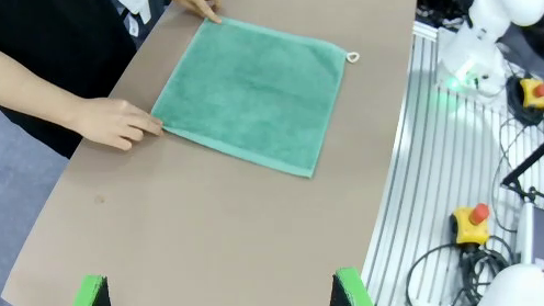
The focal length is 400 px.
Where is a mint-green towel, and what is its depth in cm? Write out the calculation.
Pixel: (249, 93)
Edge pixels: (176, 69), (331, 114)
Apparent size = √((331 - 176)² + (114 - 69)²) = 161 px
Actual size ≈ 34.3 cm
Distance from the camera = focal length × actual size / apparent size = 400 × 34.3 / 161 = 85.2 cm
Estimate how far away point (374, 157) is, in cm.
74.2
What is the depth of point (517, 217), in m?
0.810
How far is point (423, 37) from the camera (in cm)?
105.0
